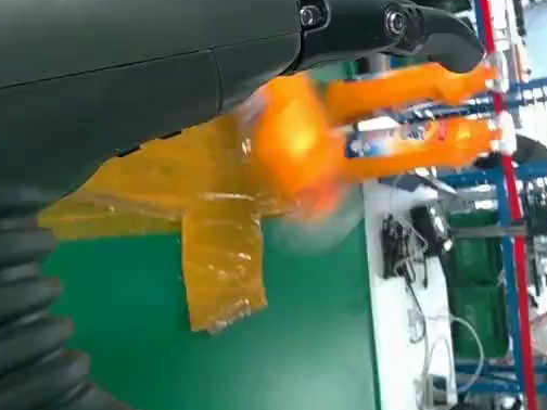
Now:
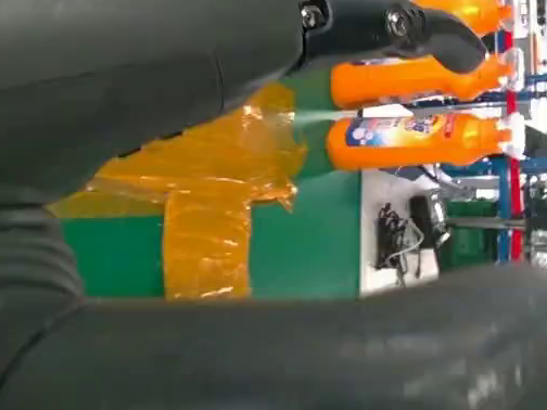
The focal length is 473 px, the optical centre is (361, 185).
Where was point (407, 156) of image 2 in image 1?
[404, 163]
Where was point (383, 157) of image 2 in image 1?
[382, 166]
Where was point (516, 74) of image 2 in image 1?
[501, 76]
